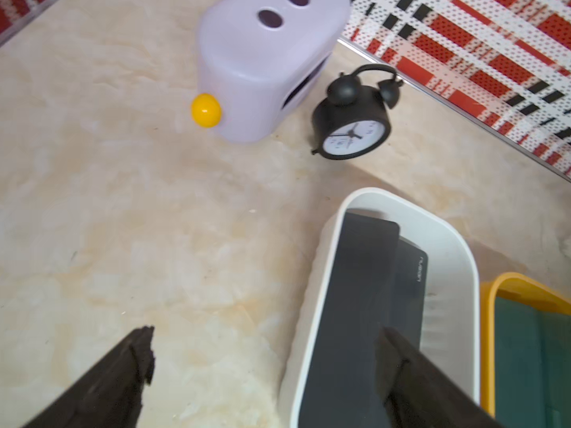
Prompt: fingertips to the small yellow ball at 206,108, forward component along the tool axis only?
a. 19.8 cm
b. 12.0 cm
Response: a

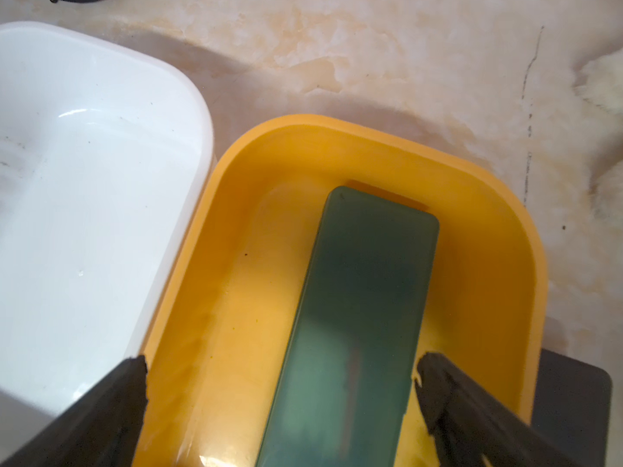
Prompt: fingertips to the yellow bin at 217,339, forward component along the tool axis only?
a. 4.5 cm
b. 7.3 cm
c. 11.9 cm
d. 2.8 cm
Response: b

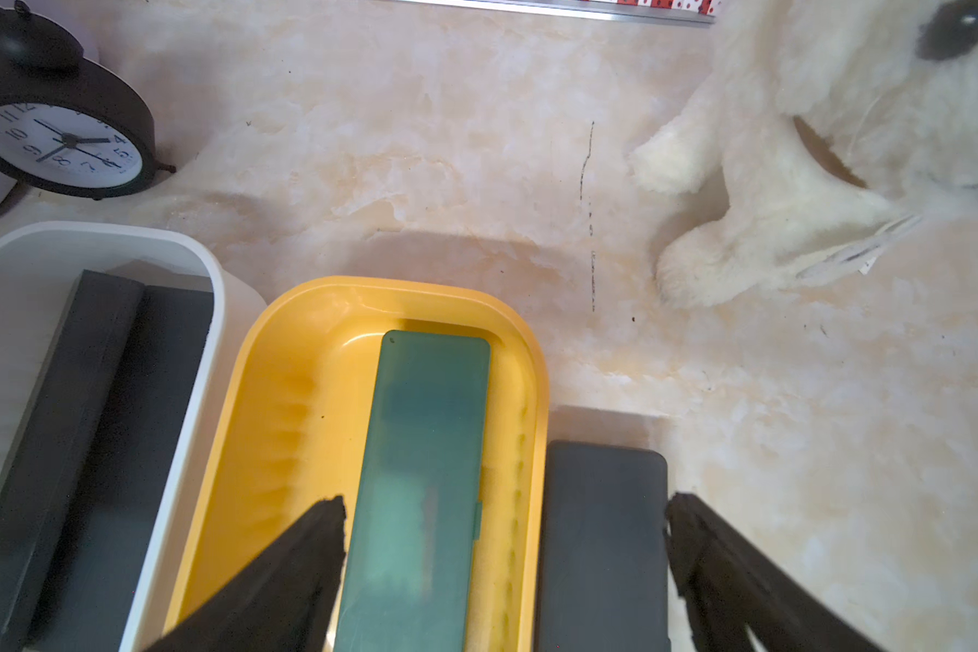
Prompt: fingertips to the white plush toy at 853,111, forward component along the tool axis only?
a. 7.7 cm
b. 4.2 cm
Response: a

